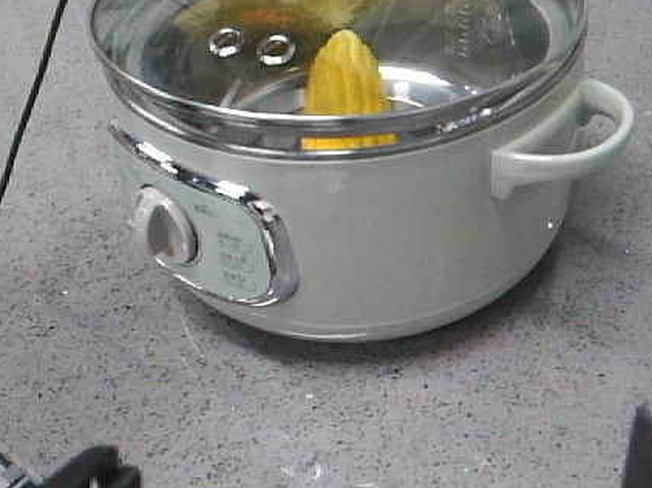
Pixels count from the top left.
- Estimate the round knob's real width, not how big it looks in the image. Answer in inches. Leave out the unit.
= 1.5
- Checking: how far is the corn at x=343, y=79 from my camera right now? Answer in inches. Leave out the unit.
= 16.6
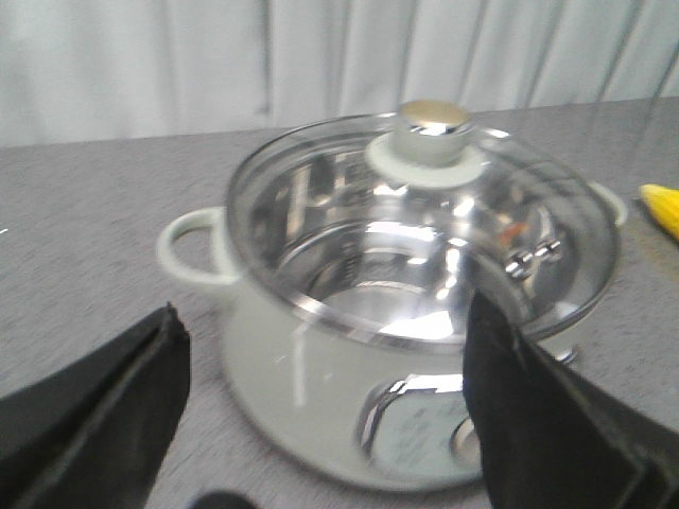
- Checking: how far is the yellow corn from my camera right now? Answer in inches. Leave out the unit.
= 21.9
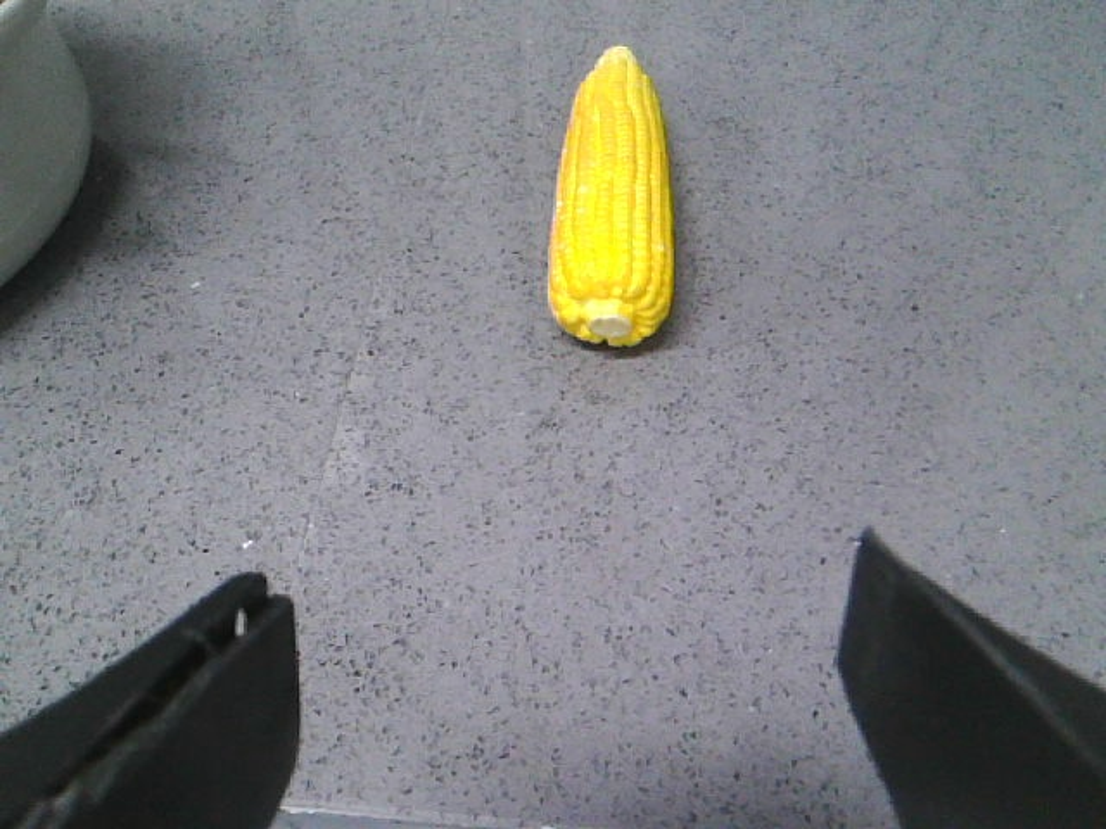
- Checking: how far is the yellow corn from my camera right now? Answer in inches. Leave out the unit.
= 13.5
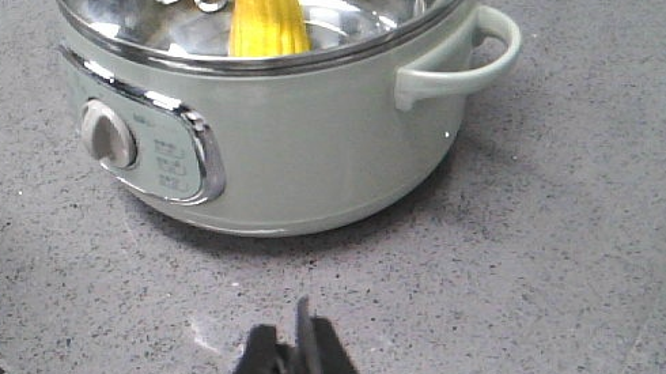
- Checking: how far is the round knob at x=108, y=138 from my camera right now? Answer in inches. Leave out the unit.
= 14.0
